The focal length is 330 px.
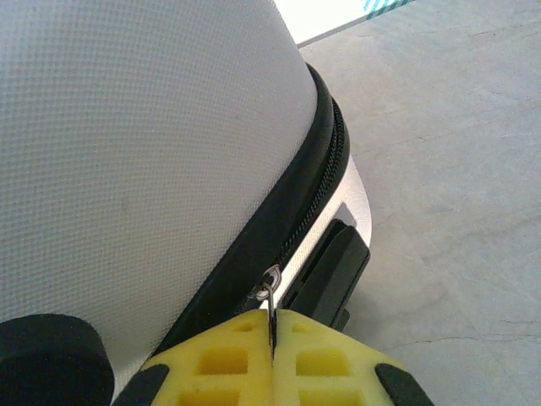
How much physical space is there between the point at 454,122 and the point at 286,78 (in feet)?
0.588

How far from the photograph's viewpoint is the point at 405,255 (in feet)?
0.644

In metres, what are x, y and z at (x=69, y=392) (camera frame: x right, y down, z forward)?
(-0.041, 0.039, 0.068)

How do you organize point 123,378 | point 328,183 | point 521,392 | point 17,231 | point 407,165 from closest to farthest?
1. point 17,231
2. point 123,378
3. point 328,183
4. point 521,392
5. point 407,165

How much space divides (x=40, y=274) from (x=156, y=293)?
0.026 m

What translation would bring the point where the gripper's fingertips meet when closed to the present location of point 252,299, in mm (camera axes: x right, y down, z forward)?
(-6, -6, 8)

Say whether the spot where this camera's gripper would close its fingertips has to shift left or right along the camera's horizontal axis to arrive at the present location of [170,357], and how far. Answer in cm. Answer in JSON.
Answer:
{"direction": "left", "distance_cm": 2.1}

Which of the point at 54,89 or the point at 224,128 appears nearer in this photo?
the point at 54,89

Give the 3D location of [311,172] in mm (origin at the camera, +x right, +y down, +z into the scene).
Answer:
(14, -10, 107)

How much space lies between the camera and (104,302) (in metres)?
0.074

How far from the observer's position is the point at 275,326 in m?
0.080

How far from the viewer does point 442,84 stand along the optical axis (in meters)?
0.254

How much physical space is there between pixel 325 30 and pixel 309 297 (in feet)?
1.194

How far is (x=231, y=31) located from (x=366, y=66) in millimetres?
270

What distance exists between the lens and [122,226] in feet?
0.240

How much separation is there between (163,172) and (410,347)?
15.6 centimetres

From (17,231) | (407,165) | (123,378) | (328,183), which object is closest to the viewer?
(17,231)

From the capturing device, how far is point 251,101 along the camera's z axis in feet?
0.299

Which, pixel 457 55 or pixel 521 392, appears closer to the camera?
pixel 521 392

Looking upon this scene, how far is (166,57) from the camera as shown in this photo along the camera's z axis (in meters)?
0.072

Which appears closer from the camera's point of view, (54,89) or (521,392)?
(54,89)

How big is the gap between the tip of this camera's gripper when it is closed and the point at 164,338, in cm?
2.9

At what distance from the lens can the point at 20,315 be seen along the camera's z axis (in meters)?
0.064

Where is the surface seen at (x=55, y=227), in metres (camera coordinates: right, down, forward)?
(-0.042, 0.005, 0.065)

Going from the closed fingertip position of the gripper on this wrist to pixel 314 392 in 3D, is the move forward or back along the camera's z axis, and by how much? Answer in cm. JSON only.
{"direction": "back", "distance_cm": 3.5}

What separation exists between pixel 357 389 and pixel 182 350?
0.036 metres

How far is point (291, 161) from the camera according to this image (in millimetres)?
104
